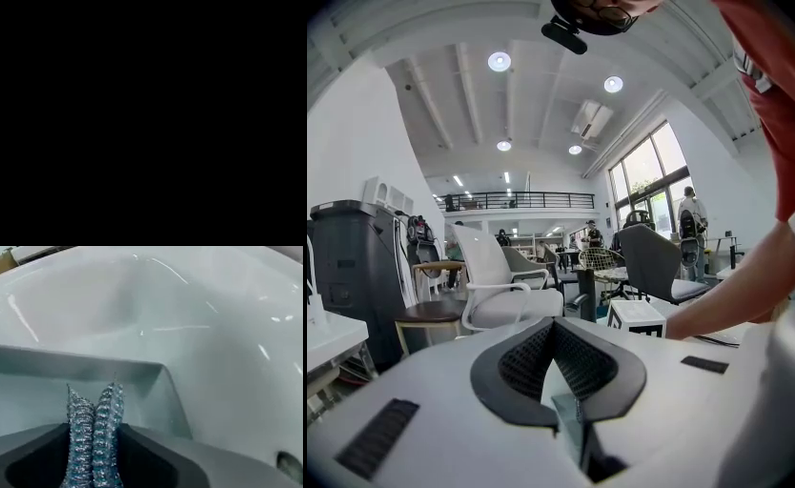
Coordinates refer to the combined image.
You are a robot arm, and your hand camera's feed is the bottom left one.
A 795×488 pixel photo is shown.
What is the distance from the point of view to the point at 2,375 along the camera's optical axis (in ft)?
0.327

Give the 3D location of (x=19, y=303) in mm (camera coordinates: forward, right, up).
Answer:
(162, -185, 90)

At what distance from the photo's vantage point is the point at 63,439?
77mm

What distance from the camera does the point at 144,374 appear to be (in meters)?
0.182

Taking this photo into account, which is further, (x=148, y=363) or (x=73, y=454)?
(x=148, y=363)

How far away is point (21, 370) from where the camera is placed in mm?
109

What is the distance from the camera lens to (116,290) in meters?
0.204

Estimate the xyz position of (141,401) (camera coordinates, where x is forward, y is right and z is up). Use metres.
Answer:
(0.177, -0.011, -0.038)

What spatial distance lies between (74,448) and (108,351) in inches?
5.86

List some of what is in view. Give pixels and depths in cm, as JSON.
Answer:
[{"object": "scrubber", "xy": [87, 451], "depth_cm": 8.3}]

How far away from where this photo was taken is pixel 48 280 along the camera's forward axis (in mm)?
170

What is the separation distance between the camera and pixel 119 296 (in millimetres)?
209

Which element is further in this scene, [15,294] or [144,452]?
[15,294]

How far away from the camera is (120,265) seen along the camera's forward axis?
0.619ft

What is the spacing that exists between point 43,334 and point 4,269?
14.025 ft

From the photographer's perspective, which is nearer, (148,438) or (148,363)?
(148,438)

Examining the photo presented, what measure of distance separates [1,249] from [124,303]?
16.878ft

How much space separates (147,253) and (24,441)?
237mm
